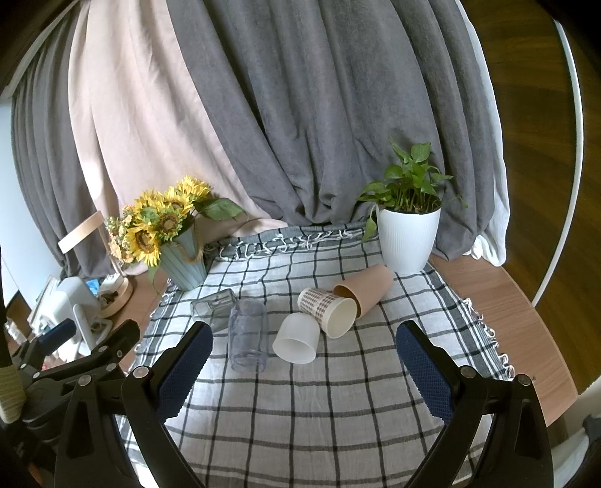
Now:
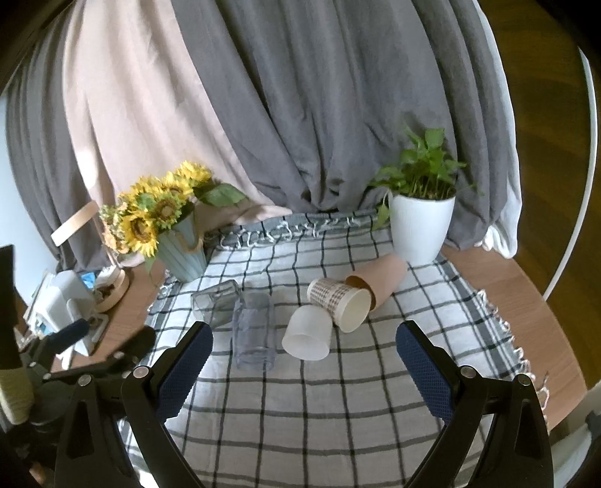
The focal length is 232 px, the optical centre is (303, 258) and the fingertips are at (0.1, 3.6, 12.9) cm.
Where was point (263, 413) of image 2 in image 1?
[255, 411]
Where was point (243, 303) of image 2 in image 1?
[239, 310]
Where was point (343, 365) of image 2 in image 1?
[329, 368]
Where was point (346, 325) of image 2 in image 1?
[332, 331]
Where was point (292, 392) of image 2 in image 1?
[281, 392]
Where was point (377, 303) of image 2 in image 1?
[362, 311]
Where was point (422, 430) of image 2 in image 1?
[404, 429]
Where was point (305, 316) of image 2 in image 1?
[295, 323]
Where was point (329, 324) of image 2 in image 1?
[317, 330]
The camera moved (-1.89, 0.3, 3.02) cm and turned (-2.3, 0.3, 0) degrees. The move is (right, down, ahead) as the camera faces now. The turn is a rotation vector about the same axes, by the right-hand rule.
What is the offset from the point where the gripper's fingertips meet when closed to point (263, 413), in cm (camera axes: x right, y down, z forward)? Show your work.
Match in image 1: (255, 411)
Lens distortion: too large to triangulate
Depth ~ 26.2 cm
Right of the camera ~ -5.4 cm
Down from the camera ~ 21.2 cm
From the fingertips = (right, down, depth) - fingertips = (-5.4, 21.2, 26.2) - (0.1, 3.6, 12.9) = (-5.5, 17.6, 13.3) cm
Between the fingers? no
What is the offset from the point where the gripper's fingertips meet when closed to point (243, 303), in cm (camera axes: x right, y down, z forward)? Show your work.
Match in image 1: (239, 310)
Lens distortion: small
Without the rotation = (239, 310) rotated by (2.3, -0.3, 0) degrees = (238, 300)
Shift in x = 238 - 243 = -5 px, too small to triangulate
Depth ~ 34.2 cm
Right of the camera ~ -9.1 cm
Down from the camera ~ 6.9 cm
From the fingertips = (right, down, depth) - fingertips = (-9.1, 6.9, 34.2) - (0.1, 3.6, 12.9) = (-9.2, 3.3, 21.3) cm
Between the fingers? no
